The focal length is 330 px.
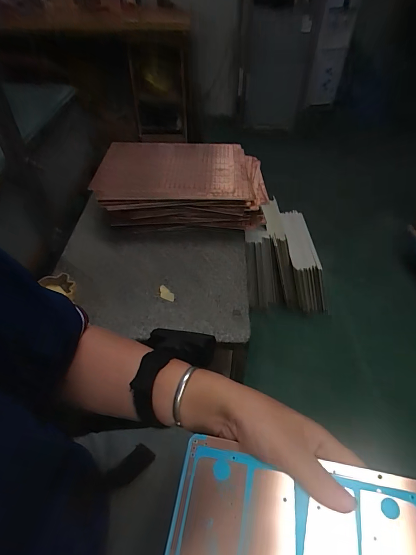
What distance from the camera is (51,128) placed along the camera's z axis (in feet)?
2.45

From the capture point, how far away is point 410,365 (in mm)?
1196

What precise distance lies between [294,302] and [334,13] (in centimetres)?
200.0

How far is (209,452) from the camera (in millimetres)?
268

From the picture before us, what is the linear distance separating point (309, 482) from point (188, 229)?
0.61 metres

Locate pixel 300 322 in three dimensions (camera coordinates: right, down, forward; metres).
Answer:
(0.354, 0.171, 1.274)

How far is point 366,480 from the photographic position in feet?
0.82

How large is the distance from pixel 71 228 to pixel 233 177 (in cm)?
38.2

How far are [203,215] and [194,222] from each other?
0.03 metres

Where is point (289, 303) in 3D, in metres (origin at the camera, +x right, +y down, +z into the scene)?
(0.313, 0.099, 1.275)

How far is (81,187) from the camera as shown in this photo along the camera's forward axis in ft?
2.60

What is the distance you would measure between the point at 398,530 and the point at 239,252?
22.63 inches

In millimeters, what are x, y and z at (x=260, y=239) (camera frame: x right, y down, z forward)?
(171, -122, 1074)

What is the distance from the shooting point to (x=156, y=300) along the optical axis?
65.7 cm

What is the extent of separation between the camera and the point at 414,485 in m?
0.25

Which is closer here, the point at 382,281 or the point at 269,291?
the point at 269,291

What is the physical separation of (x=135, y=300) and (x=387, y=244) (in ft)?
4.33

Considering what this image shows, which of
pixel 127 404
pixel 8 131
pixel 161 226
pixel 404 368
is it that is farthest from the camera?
pixel 404 368

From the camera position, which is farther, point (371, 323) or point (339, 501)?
point (371, 323)

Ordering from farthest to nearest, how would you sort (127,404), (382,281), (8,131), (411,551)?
(382,281)
(8,131)
(127,404)
(411,551)

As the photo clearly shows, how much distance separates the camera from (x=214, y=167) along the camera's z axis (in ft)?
2.63

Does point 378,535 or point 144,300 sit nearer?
point 378,535

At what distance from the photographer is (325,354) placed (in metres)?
1.25
